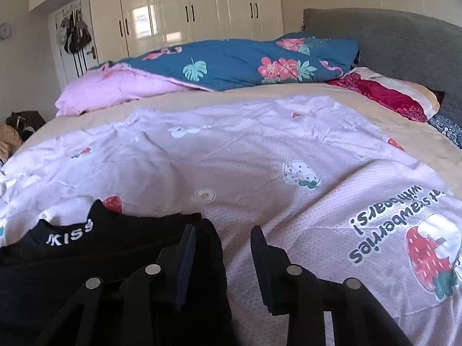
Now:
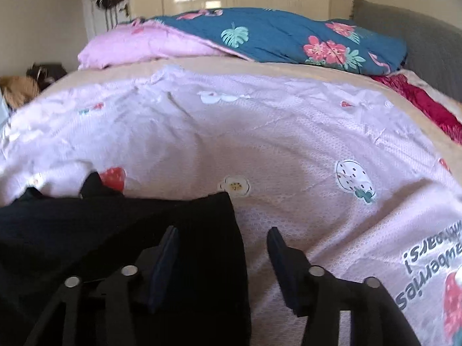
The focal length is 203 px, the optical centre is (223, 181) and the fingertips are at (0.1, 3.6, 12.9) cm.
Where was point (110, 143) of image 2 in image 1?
[103, 179]
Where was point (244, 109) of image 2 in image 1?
[207, 137]
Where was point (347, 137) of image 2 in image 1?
[294, 143]
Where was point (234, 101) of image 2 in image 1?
[198, 132]
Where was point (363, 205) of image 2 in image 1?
[307, 191]
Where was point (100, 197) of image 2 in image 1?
[107, 217]
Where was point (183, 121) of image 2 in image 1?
[159, 155]
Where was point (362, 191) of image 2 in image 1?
[306, 181]
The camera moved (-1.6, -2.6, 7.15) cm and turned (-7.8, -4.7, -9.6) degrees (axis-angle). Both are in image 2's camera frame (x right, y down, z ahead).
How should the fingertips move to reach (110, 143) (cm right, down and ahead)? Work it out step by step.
Same point in image 1: (103, 179)
Lens distortion: too large to triangulate
Depth ≈ 26.8 cm
Right of the camera ≈ -16.9 cm
Down from the camera ≈ -5.7 cm
From the fingertips = (right, down, depth) − fingertips = (-16.9, -5.7, 26.8) − (0.1, 3.6, 12.9) = (-17.0, -9.3, 13.9) cm
If I closed now, would that point be between the fingertips? no
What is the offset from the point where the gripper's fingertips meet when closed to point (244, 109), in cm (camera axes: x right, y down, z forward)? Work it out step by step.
Same point in image 1: (207, 137)
Lens distortion: too large to triangulate
Depth ≈ 31.2 cm
Right of the camera ≈ 3.5 cm
Down from the camera ≈ -11.5 cm
From the fingertips = (right, down, depth) − fingertips = (3.5, -11.5, 31.2) − (0.1, 3.6, 12.9) = (3.4, -15.1, 18.3) cm
If I closed now, would that point be between the fingertips? no
